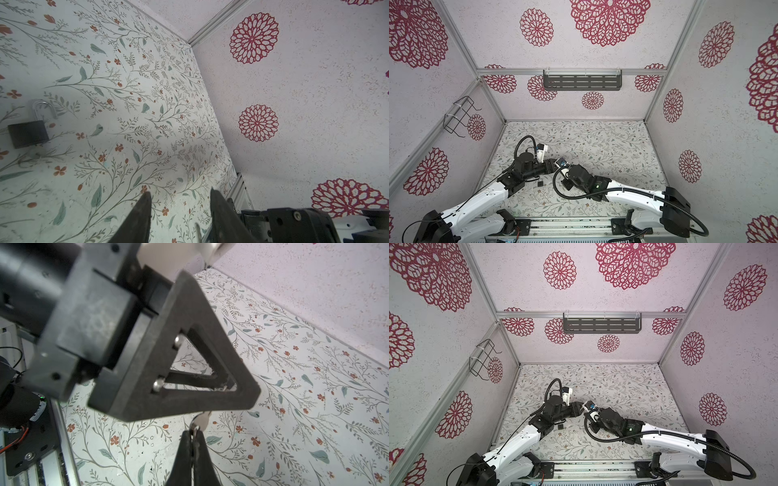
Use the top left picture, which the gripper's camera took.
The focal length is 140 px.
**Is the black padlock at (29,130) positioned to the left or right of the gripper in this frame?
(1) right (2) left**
2

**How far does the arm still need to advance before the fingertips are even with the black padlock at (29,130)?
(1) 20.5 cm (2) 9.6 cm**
2

